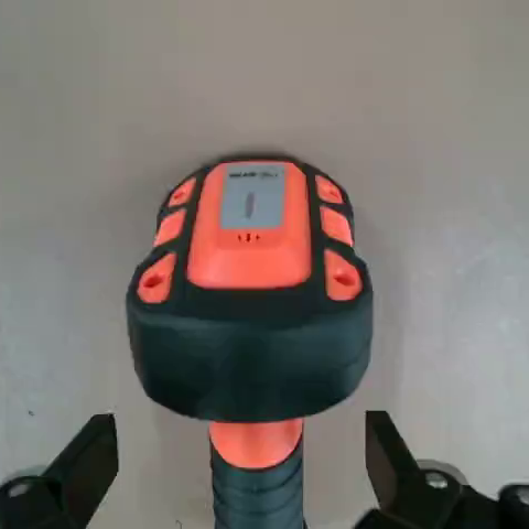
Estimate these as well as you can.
<question>Say how the jaws should travel, in their own frame, to arrive at the black-and-orange barcode scanner @ (248, 289). Answer in inches.</question>
<answer>0.1 to the right; 2.1 up; 1.6 back</answer>
